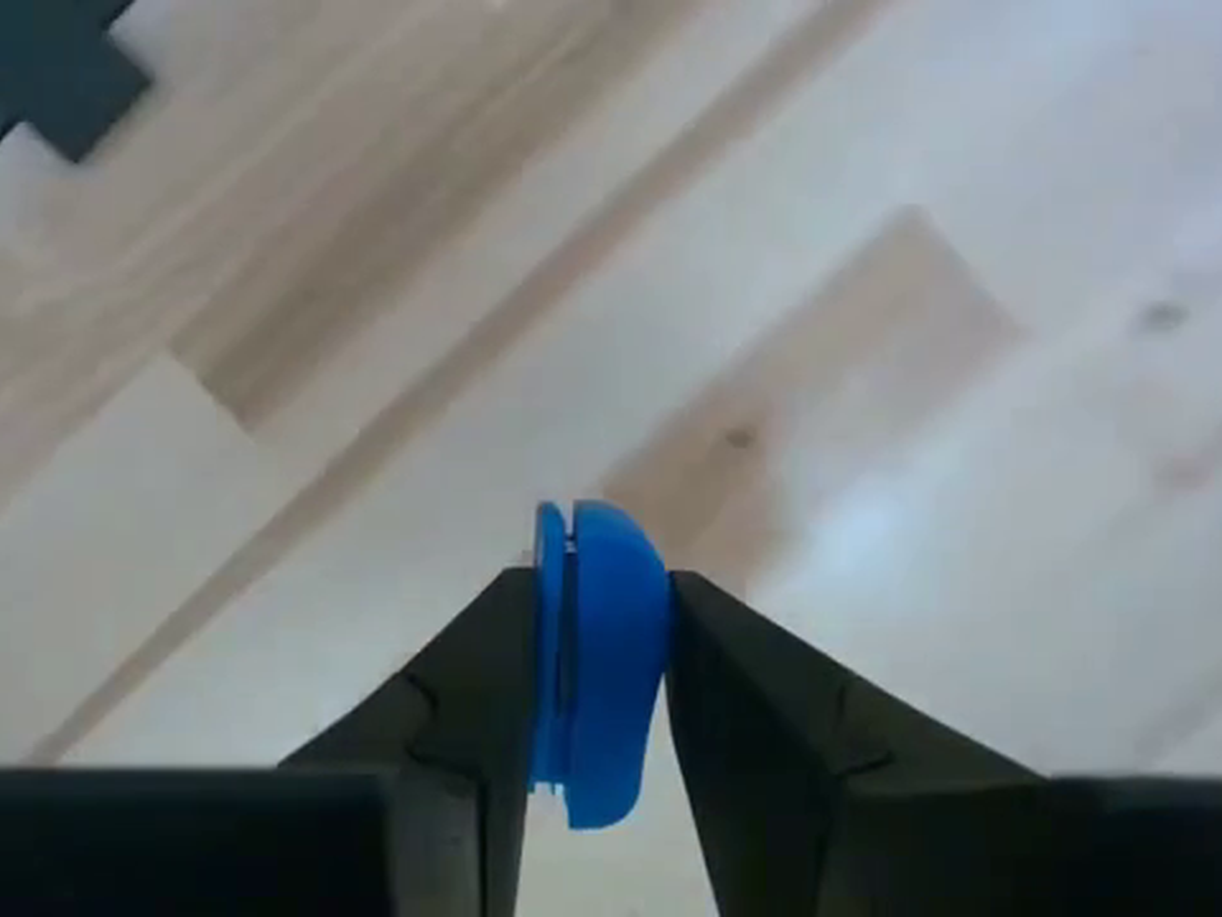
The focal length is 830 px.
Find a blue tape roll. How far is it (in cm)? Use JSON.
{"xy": [589, 655], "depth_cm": 9.3}
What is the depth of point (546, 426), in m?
0.177
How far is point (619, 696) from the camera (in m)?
0.094
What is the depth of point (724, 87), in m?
0.168
